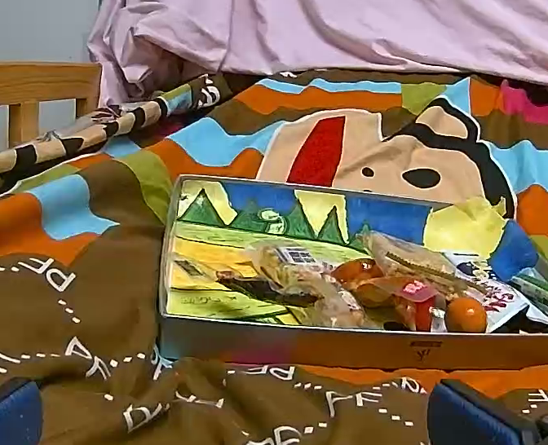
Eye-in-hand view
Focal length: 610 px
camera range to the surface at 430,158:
71 cm.
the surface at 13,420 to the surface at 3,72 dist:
65 cm.
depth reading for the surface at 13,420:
11 cm.
